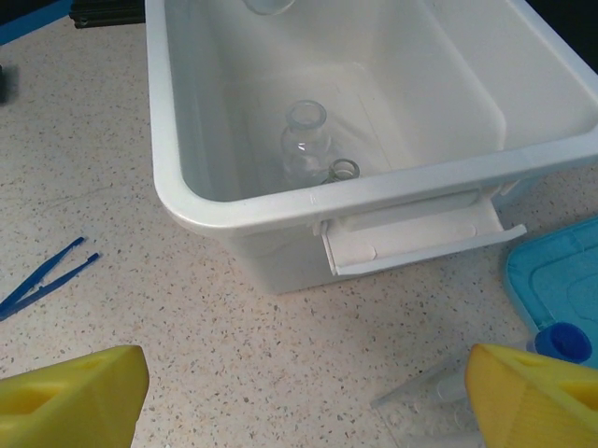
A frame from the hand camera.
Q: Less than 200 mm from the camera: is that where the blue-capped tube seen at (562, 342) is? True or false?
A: true
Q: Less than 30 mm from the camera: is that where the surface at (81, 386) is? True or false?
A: false
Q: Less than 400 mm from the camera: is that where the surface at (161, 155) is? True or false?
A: true
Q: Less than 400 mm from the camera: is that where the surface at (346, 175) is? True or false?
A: true
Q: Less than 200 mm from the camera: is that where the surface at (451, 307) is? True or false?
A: false
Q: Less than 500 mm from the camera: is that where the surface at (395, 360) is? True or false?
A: true
